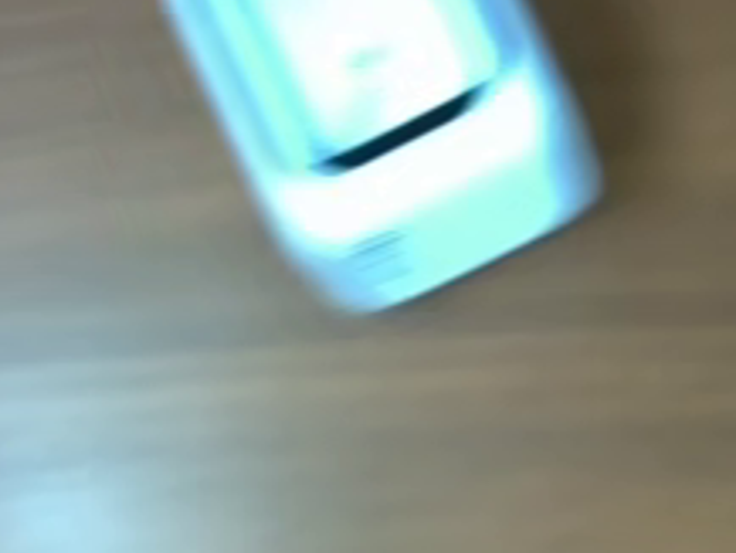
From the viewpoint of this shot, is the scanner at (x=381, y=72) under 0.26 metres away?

no

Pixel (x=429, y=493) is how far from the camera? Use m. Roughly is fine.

0.38 metres

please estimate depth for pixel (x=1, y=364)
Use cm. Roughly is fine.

45 centimetres

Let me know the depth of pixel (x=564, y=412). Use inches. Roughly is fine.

15 inches

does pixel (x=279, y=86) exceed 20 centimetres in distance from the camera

yes

